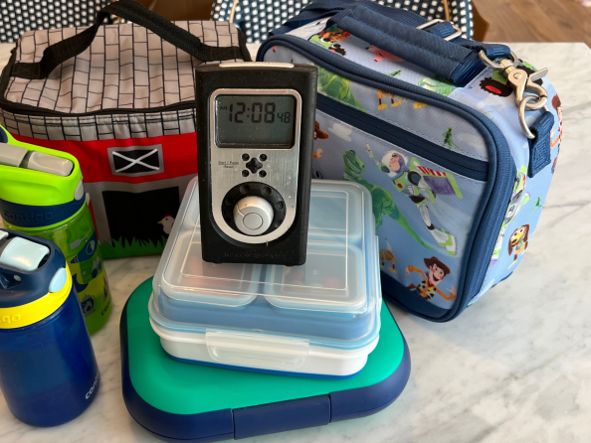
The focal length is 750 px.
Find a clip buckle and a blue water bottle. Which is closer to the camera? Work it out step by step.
Clip buckle: pixel (521, 86), depth ≈ 55.6 cm
Blue water bottle: pixel (21, 315), depth ≈ 50.2 cm
Comparison: 50.2 < 55.6
Answer: blue water bottle
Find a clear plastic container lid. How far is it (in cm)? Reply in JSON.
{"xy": [280, 289], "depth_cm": 54.9}
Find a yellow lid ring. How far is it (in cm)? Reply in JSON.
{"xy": [22, 310], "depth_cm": 50.0}
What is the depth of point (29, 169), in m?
0.560
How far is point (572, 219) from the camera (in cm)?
73.1
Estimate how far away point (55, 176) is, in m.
0.560
